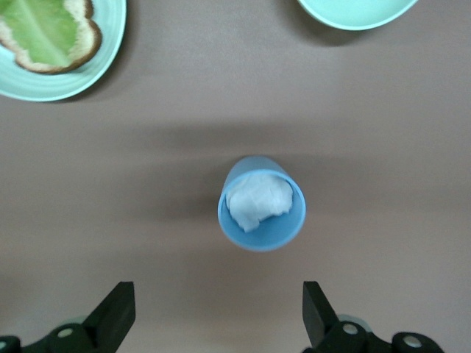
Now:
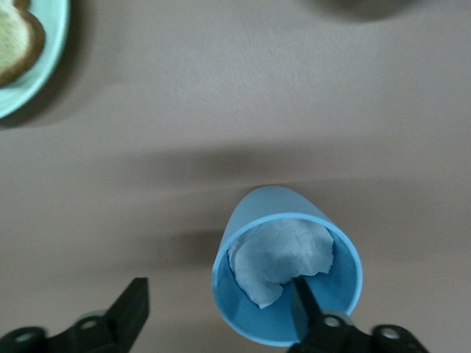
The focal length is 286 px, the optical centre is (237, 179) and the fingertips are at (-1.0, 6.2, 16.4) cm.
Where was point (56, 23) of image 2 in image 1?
[111, 30]
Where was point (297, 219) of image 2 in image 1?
[272, 177]
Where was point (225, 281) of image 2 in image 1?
[225, 214]
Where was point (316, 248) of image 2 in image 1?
[282, 197]
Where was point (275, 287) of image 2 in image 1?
[255, 220]
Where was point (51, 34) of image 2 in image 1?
[106, 36]
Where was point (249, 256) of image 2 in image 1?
[240, 200]
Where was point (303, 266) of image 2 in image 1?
[273, 208]
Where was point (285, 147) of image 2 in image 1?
[268, 128]
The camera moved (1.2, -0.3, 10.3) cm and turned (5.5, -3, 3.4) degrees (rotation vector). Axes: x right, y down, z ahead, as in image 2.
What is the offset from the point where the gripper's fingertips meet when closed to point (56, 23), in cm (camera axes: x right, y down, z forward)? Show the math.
Same point in image 1: (111, 30)
Lens distortion: small
With the camera's turn undone = (111, 30) rotated by (-5.5, 3, -3.4) degrees = (126, 73)
Disparity in x = 126 − 56 = 70 px
Pixels from centre = 126 − 237 = -111 px
Depth = (focal length × move right − pixels from centre × move ahead) / disparity = (286 × 1.2 − (-111) × 10.3) / 70 = (343.2 − (-1143.3)) / 70 = 1486.5 / 70 = 21.2 cm
Right of the camera ≈ -13.6 cm
Down from the camera ≈ -11.7 cm
Offset = (right, down, depth) − fingertips = (-13.6, -11.7, 21.2) − (-1.0, 6.2, 16.4) = (-12.6, -17.9, 4.8) cm
Is that point where the fingertips would close? no
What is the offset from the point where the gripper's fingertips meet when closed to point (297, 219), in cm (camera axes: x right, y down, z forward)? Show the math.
Same point in image 1: (272, 177)
Lens distortion: small
With the camera's turn undone = (272, 177) rotated by (-5.5, 3, -3.4) degrees = (288, 202)
Disparity in y = 202 − 219 = -17 px
Pixels from centre = 202 − 179 = 23 px
Depth = (focal length × move down − pixels from centre × move ahead) / disparity = (286 × (-0.3) − 23 × 10.3) / (-17) = (-85.8 − 236.9) / (-17) = -322.7 / (-17) = 19.0 cm
Right of the camera = (x − centre x) × depth / focal length = (297 − 237) × 19.0 / 286 = 4.0 cm
Down from the camera = (y − centre y) × depth / focal length = (219 − 179) × 19.0 / 286 = 2.7 cm
Offset = (right, down, depth) − fingertips = (4.0, 2.7, 19.0) − (-1.0, 6.2, 16.4) = (5.0, -3.5, 2.6) cm
Is that point where the fingertips would close? no
